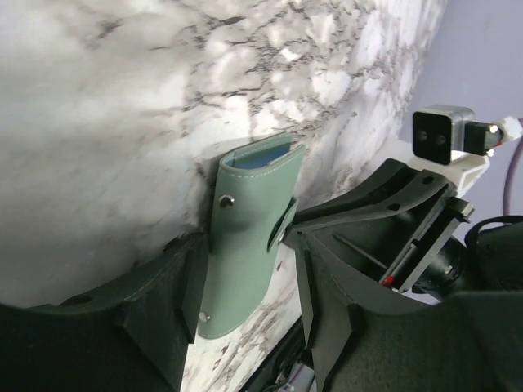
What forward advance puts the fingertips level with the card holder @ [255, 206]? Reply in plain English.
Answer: Still 1.3 cm.
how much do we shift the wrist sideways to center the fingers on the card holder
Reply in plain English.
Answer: Should be 0.3 cm to the right.
